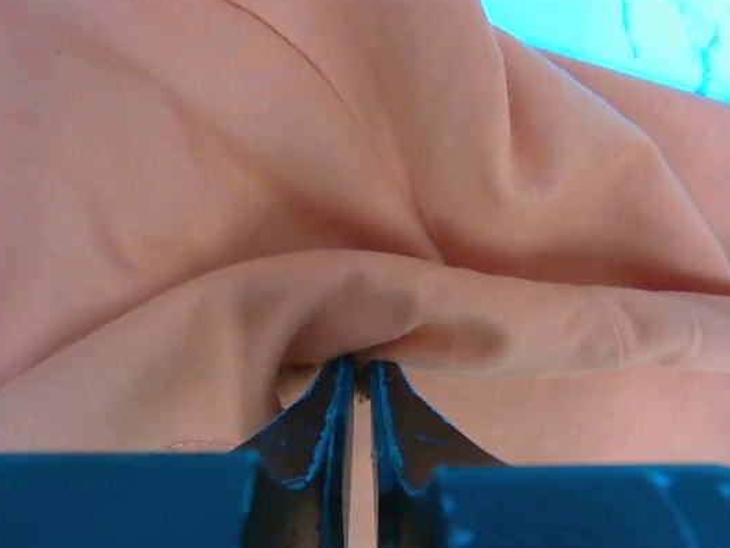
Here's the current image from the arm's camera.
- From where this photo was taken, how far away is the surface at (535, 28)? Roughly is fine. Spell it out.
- one hundred forty millimetres
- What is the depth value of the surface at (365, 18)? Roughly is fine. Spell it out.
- one hundred twenty-nine millimetres
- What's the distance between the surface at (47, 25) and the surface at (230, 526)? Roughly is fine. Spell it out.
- one hundred thirty millimetres
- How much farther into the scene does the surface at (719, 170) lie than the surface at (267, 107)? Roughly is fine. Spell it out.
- twenty-one millimetres
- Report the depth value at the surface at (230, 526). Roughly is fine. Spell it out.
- thirty-two millimetres
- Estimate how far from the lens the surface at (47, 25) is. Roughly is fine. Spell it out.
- one hundred twenty-two millimetres
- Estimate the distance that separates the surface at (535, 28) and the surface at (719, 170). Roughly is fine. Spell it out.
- sixty-eight millimetres
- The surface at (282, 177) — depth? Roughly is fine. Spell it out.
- one hundred thirty-eight millimetres
